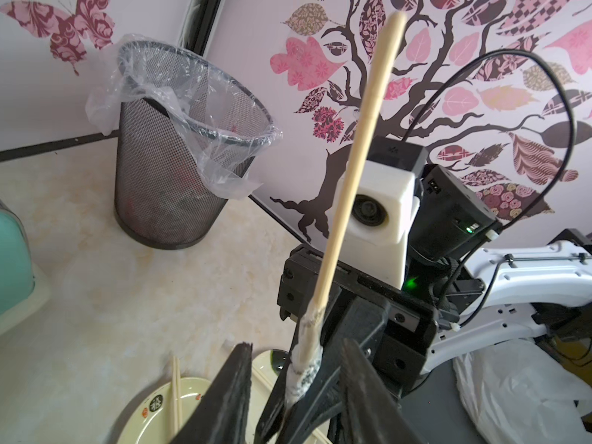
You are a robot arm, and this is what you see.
Input: Before grasping, in my camera's picture, do I need to go up or down to point straight at the yellow plate at pixel 145,433?
Output: down
Input: left or right of the jaws: the yellow plate at pixel 145,433
Output: left
Input: how far ahead along the gripper direction is the yellow plate at pixel 145,433
Give it in cm. Just the number.
Output: 9.8
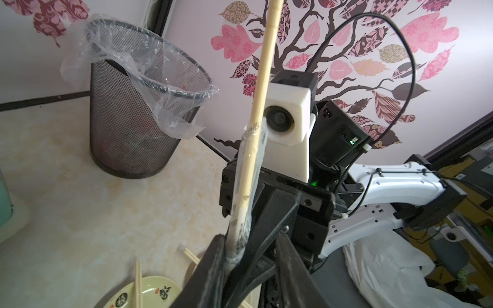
Input: Before grasping, in my camera's picture, do I need to go up or down to point straight at the yellow plate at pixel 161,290?
Output: down
Input: left or right of the jaws: the yellow plate
Output: left
Input: how far ahead along the gripper direction is the yellow plate
Give it in cm. Just the number.
Output: 11.3
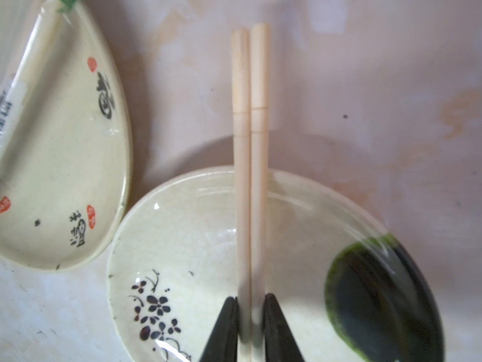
Input: Before grasping, in my camera's picture, do I need to go up or down to point straight at the calligraphy plate at pixel 55,194?
Output: up
Input: left or right of the jaws: the calligraphy plate at pixel 55,194
Output: left
Input: how far ahead along the gripper direction is the calligraphy plate at pixel 55,194
Give it in cm. Just the number.
Output: 4.2
